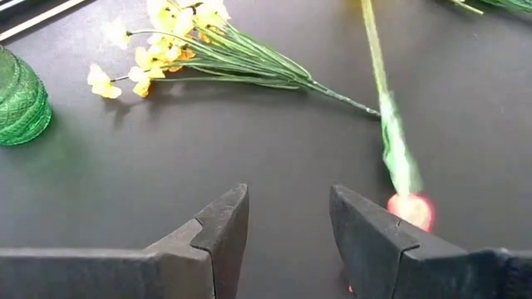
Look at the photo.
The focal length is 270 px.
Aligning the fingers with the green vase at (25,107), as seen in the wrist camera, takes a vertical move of 1.4 centimeters up.
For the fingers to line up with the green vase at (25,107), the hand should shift 21.3 centimeters left.
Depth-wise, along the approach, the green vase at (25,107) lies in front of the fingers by 12.4 centimeters.
